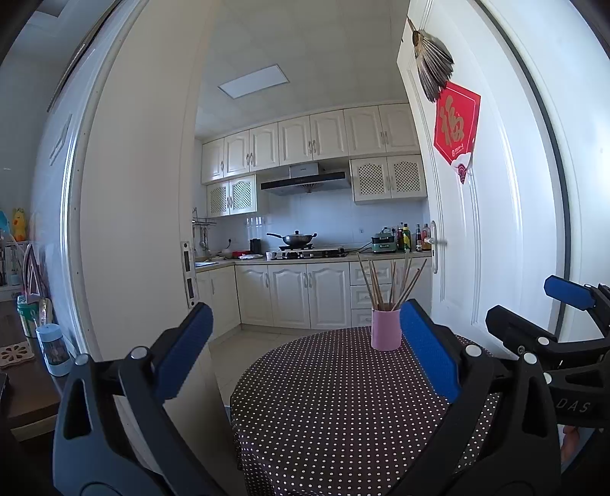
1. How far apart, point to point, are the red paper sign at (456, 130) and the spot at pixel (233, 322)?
Straight line: 239 centimetres.
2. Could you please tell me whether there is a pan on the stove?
Yes, there is.
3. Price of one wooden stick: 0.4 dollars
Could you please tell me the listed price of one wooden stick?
0.4 dollars
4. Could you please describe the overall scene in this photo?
The photo looks through an open doorway into a kitchen with pale cabinets, a stove and a range hood. In front is a round table with a dark dotted cloth and a pink container holding thin sticks. Black gripper arms with blue pads are visible in the foreground.
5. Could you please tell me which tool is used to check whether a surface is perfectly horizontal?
A spirit level
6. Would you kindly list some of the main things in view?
In view are a covered round table, a pink container of sticks, kitchen cabinets, a stove with a pan, a range hood, bottles and a red hanging decoration.
